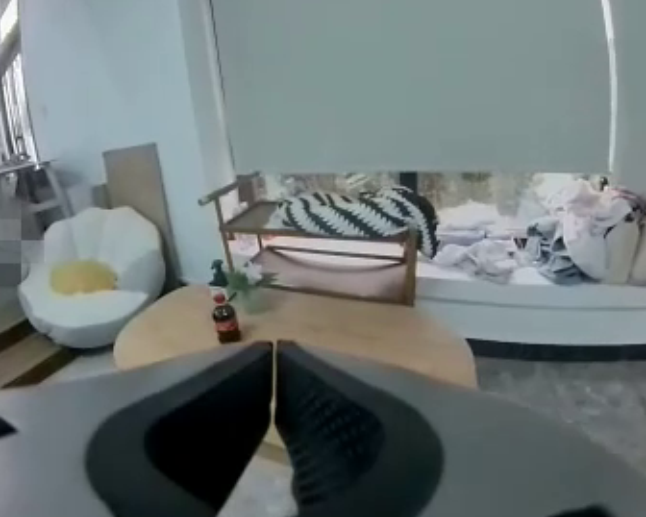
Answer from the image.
Question: Pick the farther one: the spot at (275, 220) or the spot at (135, 183).
Answer: the spot at (135, 183)

Question: So how far away from us is the spot at (343, 179) in this picture?
Answer: about 148.8 centimeters

Question: Report the depth difference of the spot at (379, 173) with respect to the spot at (385, 316).
Answer: about 44.9 centimeters

Question: Where along the depth axis is the spot at (335, 0), counting from the camera?
Answer: about 92.6 centimeters

Question: what is distance of the spot at (297, 304) to the camera
Answer: about 94.8 centimeters

